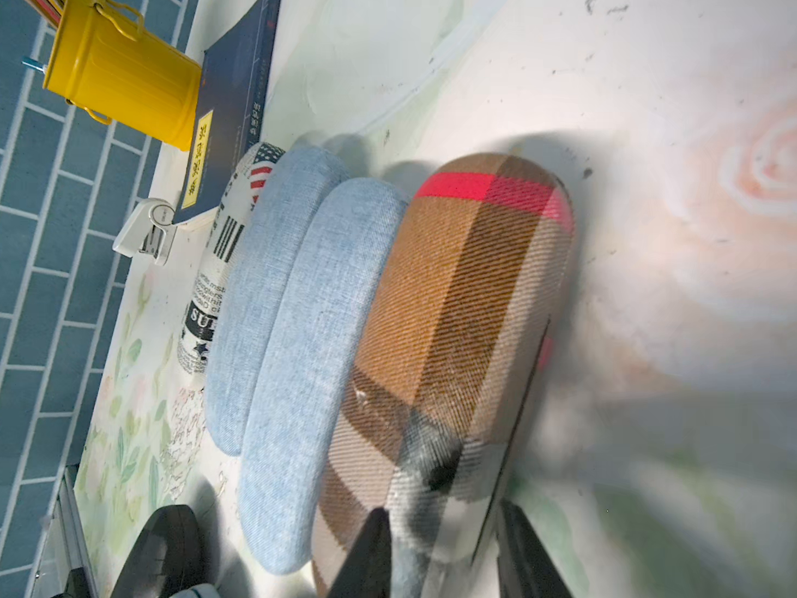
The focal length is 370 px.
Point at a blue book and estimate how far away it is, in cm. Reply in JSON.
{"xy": [236, 61], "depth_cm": 34.6}
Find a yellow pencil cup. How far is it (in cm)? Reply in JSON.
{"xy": [120, 73], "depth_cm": 35.2}
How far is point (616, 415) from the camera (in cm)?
11.0
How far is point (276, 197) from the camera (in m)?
0.186
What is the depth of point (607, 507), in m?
0.107
